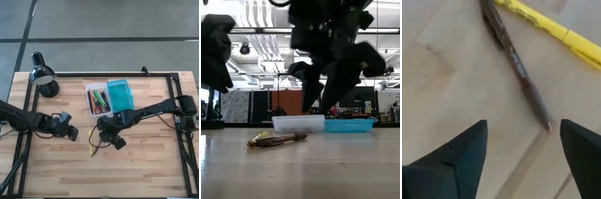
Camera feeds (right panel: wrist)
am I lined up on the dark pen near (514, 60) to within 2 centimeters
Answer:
No
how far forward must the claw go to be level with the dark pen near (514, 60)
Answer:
0.062 meters
